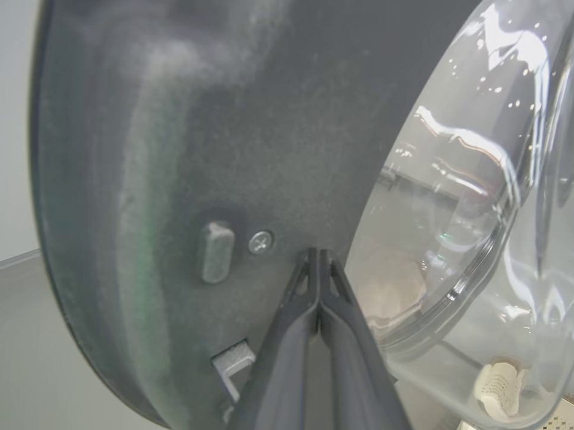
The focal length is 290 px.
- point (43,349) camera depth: 48.6 cm.
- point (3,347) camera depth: 48.1 cm.
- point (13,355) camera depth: 47.0 cm.
